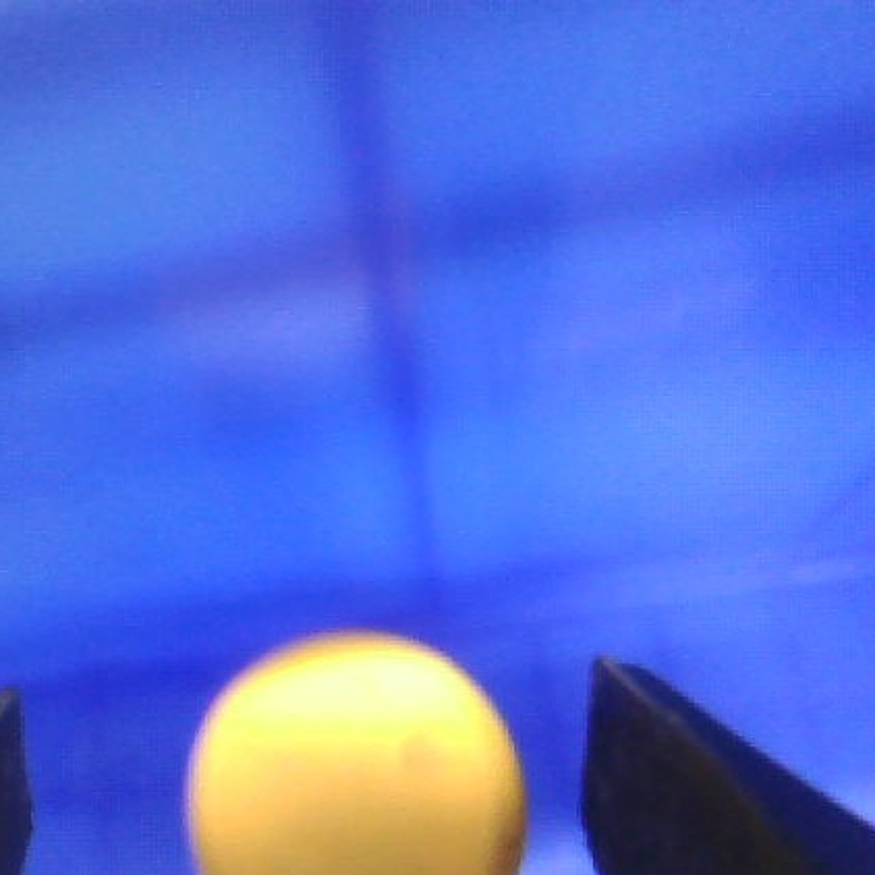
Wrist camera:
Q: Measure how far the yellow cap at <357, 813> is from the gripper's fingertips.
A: The gap is 0.4 inches.
